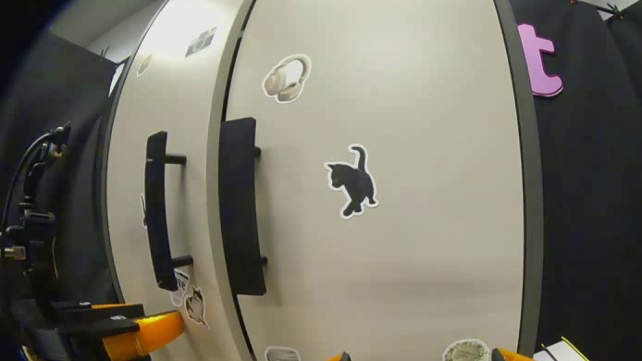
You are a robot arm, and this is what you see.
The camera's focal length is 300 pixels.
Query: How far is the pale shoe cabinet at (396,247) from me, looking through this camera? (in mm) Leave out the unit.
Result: 209
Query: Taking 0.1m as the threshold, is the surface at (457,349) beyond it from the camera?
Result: Yes.
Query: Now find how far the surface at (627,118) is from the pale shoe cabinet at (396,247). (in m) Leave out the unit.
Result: 0.829
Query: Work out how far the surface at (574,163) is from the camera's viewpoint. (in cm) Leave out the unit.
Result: 51.4
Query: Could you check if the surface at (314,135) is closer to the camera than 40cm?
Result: Yes.
